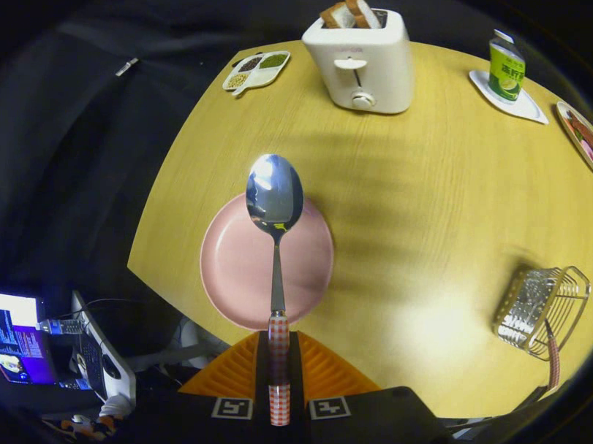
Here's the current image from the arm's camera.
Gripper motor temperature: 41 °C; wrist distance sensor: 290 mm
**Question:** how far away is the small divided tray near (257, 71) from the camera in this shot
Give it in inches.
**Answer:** It's 17.2 inches away.

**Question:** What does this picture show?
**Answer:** It shows a metal spoon with a checkered handle held by an orange gripper above a yellow wooden table set with various kitchen items.

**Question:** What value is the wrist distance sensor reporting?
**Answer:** 290 mm

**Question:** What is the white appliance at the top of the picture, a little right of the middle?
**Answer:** It is a toaster with slices of bread sticking out of the top.

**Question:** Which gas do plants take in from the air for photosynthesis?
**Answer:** Plants take in carbon dioxide for photosynthesis.

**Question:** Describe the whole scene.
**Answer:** A gripper with orange fingers holds a metal spoon over a pink plate on a light yellow wooden table. Around the table are a white toaster with bread, a small divided dish, a green-labelled bottle on a white dish, and a metal wire holder. The area to the left is dark, with a screen and other equipment in the lower corner.

